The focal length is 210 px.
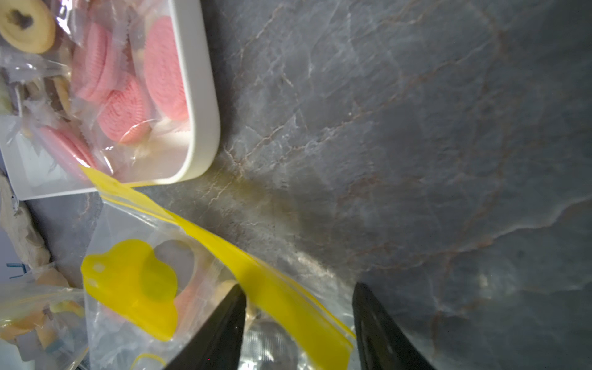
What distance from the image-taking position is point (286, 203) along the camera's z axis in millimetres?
110

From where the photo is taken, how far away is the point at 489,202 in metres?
0.072

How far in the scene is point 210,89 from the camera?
0.100 meters

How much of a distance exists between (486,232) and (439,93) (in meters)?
0.049

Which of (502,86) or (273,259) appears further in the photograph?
(273,259)

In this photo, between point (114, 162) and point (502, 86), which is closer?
point (502, 86)

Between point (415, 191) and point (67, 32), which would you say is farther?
point (67, 32)

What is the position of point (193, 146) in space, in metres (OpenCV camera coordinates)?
(-0.048, -0.014, 0.095)

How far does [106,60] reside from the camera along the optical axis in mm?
123

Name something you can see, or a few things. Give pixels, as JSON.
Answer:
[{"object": "yellow zip strip", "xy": [224, 250]}]

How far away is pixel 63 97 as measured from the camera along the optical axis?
0.470 ft

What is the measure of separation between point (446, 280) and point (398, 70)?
0.078 m

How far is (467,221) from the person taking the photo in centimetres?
7.6

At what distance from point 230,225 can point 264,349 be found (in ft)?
0.252

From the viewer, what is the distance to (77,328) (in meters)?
0.287

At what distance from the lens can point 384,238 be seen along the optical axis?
0.297 feet

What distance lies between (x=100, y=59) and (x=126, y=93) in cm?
2.0

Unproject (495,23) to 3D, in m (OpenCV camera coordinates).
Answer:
(0.062, -0.045, 0.064)
